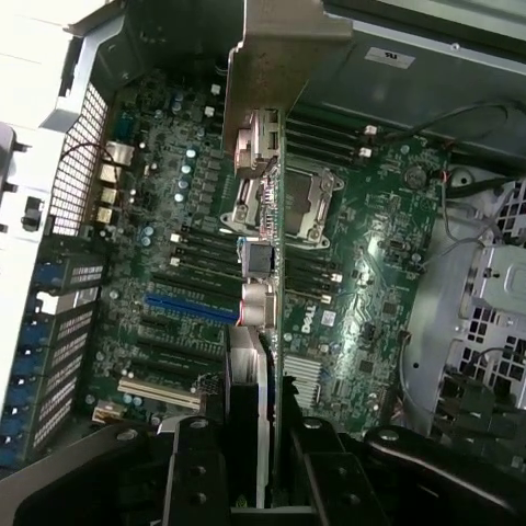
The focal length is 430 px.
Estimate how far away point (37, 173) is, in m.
0.245
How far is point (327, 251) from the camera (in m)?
0.397
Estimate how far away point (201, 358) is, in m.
0.397
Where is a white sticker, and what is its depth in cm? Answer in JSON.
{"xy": [400, 60], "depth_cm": 28.7}
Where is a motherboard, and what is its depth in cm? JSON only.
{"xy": [175, 213], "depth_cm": 39.5}
